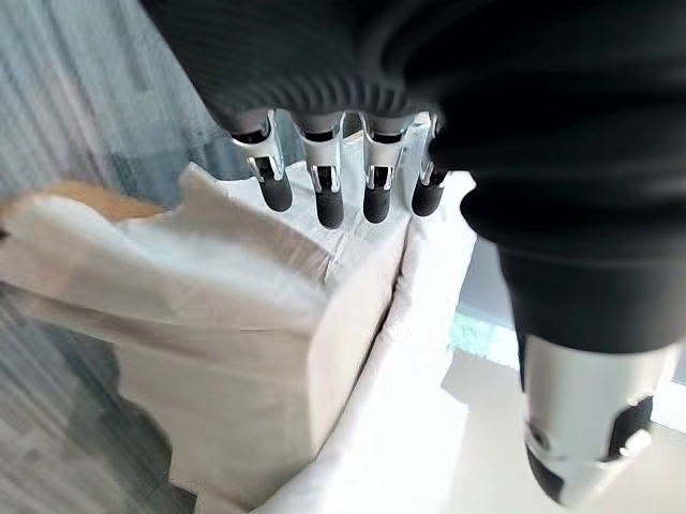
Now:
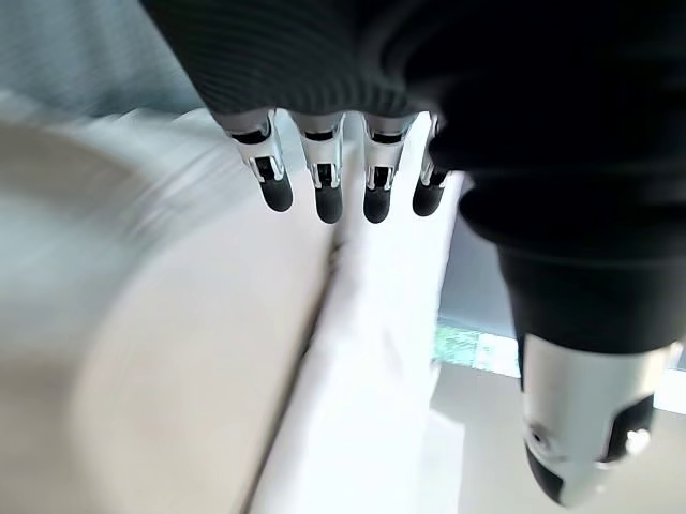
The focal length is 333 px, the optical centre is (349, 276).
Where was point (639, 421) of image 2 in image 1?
on the gripper
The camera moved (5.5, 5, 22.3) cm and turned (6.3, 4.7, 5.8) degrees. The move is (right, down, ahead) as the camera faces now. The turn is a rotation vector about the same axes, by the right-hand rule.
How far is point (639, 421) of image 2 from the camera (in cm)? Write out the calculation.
Same point in image 1: it moves with the camera, so can't triangulate
Depth ≈ 7.4 cm
